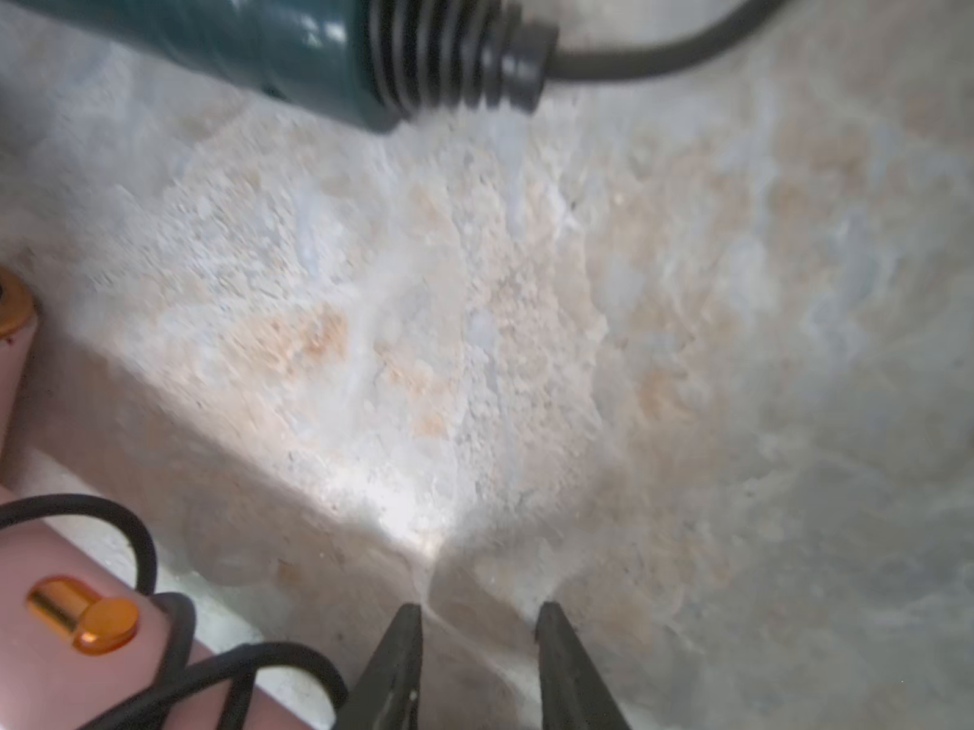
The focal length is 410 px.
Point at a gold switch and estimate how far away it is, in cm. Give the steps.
Location: (84, 615)
Edges: (28, 595), (133, 638)
Span in pixels = √((133 - 28)² + (638 - 595)²) = 113 px
Physical span ≈ 2.4 cm
Distance = focal length × physical span / span in pixels = 410 × 2.4 / 113 = 8.7 cm
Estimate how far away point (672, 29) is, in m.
0.079
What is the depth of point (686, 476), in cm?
8.7
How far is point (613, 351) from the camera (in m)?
0.088
